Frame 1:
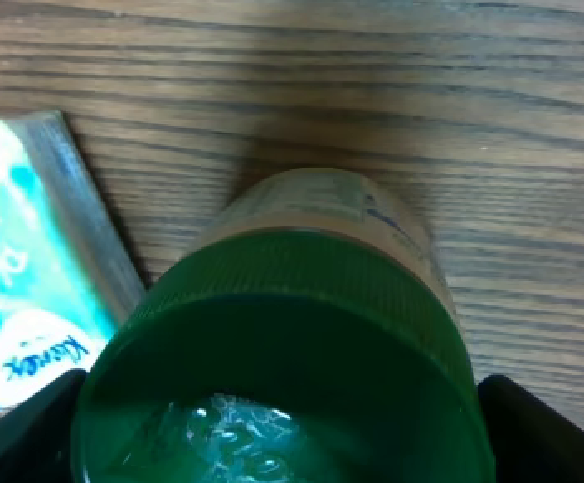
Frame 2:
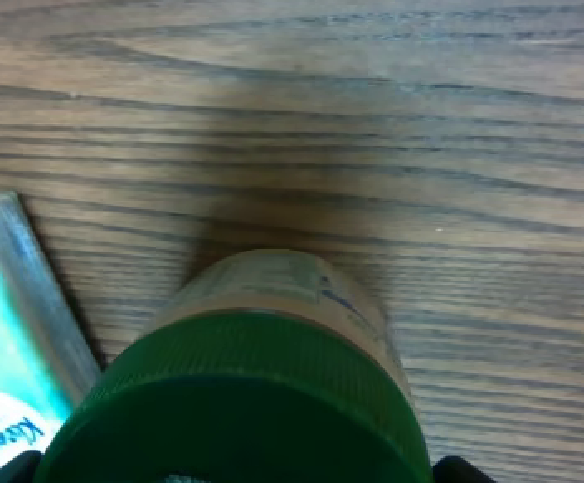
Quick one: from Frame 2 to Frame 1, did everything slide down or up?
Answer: Up
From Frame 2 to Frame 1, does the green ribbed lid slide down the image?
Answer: No
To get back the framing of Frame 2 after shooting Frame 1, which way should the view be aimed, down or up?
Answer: Up
